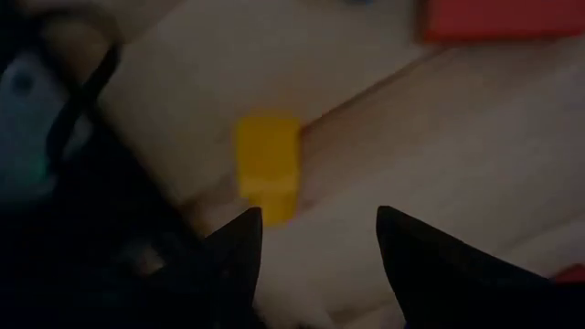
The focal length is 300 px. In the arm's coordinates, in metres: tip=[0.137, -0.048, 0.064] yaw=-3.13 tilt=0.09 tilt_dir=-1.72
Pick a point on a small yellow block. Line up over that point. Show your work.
Small yellow block: at (268, 166)
Going straight down, the gripper lands at: (309, 166)
Error right in the picture: about -0.023 m
Error up in the picture: about 0.008 m
Picture right, in the arm's axes = (cos(yaw), sin(yaw)) = (cos(-3.13), sin(-3.13)) = (-1.000, -0.012)
Picture up, in the arm's axes = (-sin(yaw), cos(yaw)) = (0.012, -1.000)
Move = error right * picture right + error up * picture up = -0.023 * (-1.000, -0.012) + 0.008 * (0.012, -1.000) = (0.023, -0.008) m
New position = tip + move = (0.137, -0.048) + (0.023, -0.008) = (0.160, -0.056) m
Distance to move = sqrt(0.023^2 + (-0.008)^2) = 0.024 m
Already lined up (within 0.02 m)? 0.024 >= 0.02, so no
